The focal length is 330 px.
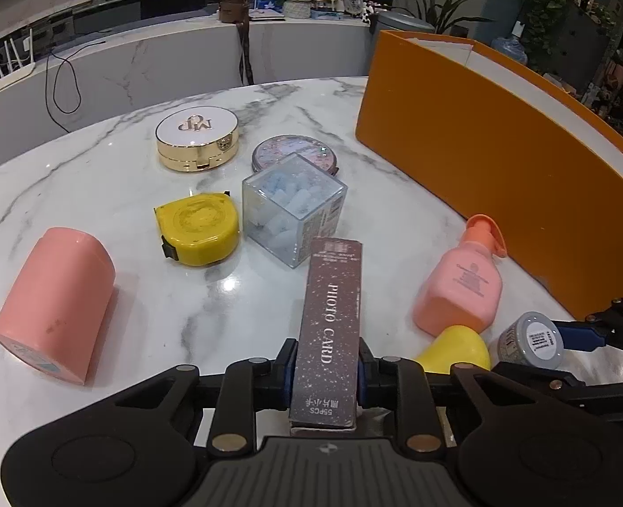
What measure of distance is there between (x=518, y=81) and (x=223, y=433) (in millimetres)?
466

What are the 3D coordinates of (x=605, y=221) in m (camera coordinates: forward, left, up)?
(0.163, -0.205, 0.025)

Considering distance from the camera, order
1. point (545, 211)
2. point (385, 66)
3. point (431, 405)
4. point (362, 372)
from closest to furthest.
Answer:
point (431, 405) < point (362, 372) < point (545, 211) < point (385, 66)

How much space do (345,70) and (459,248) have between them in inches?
56.46

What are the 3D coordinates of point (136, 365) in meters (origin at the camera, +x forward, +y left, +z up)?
(0.159, 0.098, -0.061)

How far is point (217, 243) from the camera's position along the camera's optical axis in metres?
0.197

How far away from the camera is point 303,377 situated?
0.359 ft

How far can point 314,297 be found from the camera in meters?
0.132

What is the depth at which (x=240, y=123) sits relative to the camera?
321 mm

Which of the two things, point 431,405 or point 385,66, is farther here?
point 385,66

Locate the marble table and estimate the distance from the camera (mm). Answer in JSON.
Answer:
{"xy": [104, 184], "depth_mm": 247}

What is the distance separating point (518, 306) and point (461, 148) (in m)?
0.132

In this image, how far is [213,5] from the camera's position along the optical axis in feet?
3.761

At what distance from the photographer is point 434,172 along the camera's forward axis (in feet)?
0.883

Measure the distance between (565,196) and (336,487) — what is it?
23.8 centimetres

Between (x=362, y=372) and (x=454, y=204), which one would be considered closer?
(x=362, y=372)

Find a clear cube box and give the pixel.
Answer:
(295, 212)

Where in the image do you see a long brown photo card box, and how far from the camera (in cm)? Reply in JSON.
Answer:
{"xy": [333, 317], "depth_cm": 12.6}

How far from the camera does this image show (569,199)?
182 millimetres

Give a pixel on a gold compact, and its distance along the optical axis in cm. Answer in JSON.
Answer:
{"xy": [197, 137], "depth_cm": 25.1}

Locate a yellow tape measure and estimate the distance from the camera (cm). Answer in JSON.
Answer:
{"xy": [200, 228], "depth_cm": 19.9}

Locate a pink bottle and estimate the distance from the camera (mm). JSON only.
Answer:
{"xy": [55, 308], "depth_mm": 121}

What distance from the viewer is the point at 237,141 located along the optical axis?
28.1 cm
